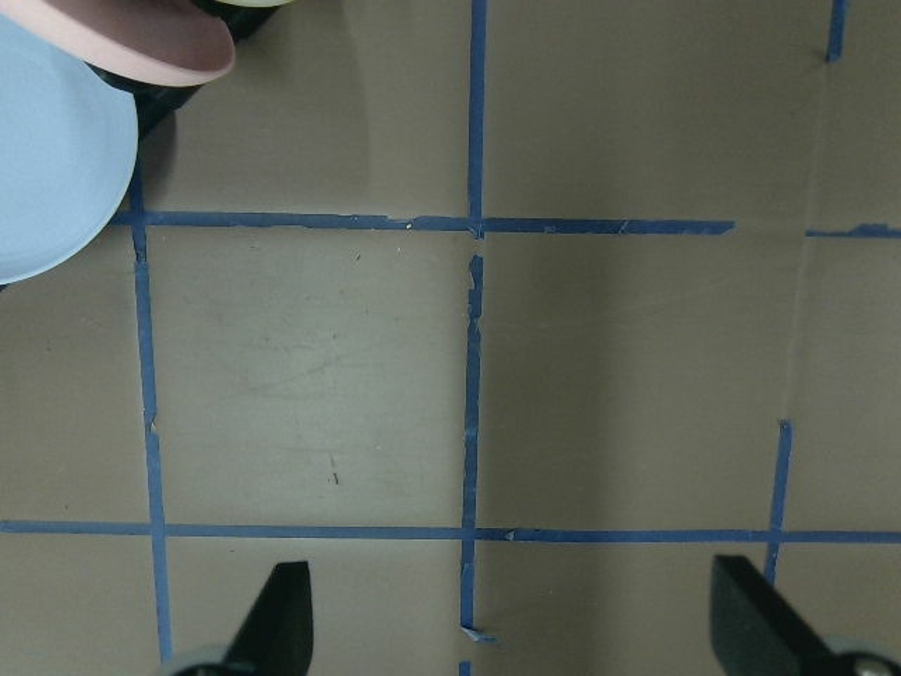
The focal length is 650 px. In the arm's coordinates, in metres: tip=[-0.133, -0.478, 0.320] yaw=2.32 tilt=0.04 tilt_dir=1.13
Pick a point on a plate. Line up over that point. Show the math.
Plate: at (66, 126)
Spot straight below the gripper: (466, 350)
Offset right in the image ≈ -0.263 m
Offset up in the image ≈ 0.160 m
Image right, in the arm's axes = (cos(yaw), sin(yaw)) = (cos(2.32), sin(2.32)) = (-0.681, 0.732)
Image up, in the arm's axes = (-sin(yaw), cos(yaw)) = (-0.732, -0.681)
Move = offset right × image right + offset up × image up = -0.263 × (-0.681, 0.732) + 0.160 × (-0.732, -0.681) = (0.062, -0.301) m
New position = tip + move = (-0.133, -0.478) + (0.062, -0.301) = (-0.071, -0.779) m
Length of the move = √(0.062² + (-0.301)²) = 0.307 m
Lined up before the move (within 0.02 m)? 0.307 ≥ 0.02, so no
